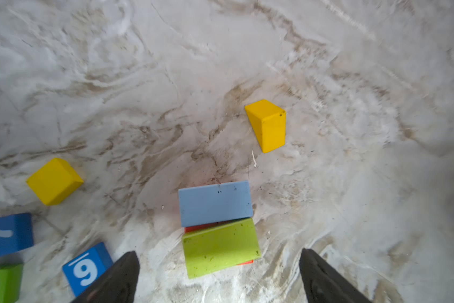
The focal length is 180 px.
1. Treated as a south-up map, would the blue cube seen at (90, 264) lie to the south of the yellow cube seen at (55, 181)?
No.
2. A crop window starts centred on the image; to bring it closer to the yellow cube seen at (55, 181), should it slide right or left?
Left.
